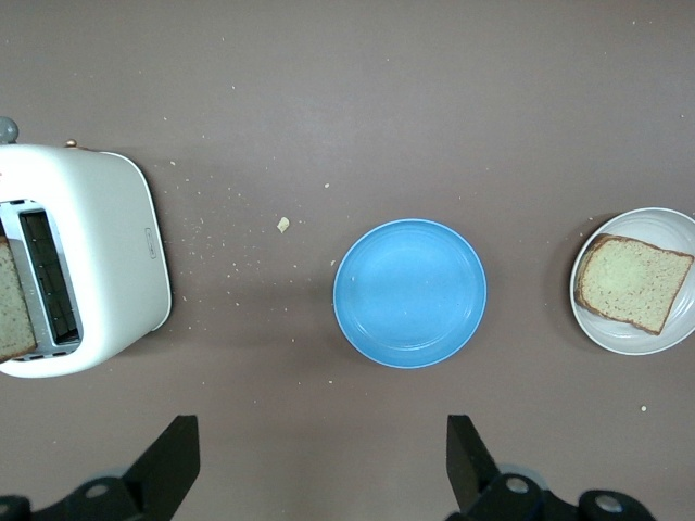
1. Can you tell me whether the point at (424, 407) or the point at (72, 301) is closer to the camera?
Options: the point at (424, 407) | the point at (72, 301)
the point at (72, 301)
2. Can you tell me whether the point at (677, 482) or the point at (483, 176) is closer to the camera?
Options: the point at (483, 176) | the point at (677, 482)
the point at (483, 176)
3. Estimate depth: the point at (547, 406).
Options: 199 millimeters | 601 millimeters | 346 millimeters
601 millimeters
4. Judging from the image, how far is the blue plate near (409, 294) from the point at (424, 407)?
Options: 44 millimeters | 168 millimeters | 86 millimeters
168 millimeters
